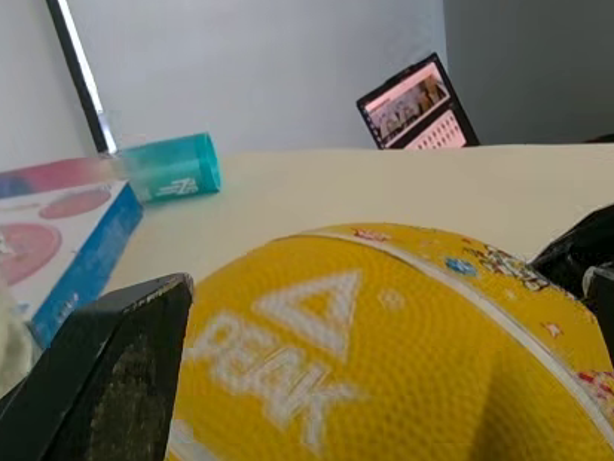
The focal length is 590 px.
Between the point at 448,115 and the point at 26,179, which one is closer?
the point at 26,179

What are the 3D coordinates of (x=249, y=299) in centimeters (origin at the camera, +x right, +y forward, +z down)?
(-1.3, 13.5, 1.6)

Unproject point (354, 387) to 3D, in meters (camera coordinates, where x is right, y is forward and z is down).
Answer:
(0.009, 0.110, 0.029)

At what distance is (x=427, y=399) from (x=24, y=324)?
1.065 feet

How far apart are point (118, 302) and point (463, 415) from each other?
0.063 metres

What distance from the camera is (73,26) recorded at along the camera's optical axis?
0.936 meters

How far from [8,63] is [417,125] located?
0.623 m

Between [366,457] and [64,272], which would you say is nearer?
[366,457]

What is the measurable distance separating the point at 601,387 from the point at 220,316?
0.082 metres

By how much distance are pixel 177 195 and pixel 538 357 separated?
21.84 inches

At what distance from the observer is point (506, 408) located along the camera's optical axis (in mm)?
106

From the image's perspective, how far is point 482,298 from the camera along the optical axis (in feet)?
0.421

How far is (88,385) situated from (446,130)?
3.451 feet

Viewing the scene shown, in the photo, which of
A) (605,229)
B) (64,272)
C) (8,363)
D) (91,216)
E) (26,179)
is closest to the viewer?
(605,229)

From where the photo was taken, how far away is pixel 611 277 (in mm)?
95

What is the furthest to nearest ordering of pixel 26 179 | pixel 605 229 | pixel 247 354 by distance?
pixel 26 179 > pixel 605 229 > pixel 247 354

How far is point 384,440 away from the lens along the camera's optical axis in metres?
0.101

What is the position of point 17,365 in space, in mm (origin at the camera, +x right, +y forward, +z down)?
(-166, 342, 77)

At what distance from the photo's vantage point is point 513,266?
5.96 inches

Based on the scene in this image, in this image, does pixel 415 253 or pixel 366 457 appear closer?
pixel 366 457

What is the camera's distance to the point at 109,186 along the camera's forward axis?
557 mm

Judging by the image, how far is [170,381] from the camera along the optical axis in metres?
0.092

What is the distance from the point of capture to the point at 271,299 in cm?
13.3
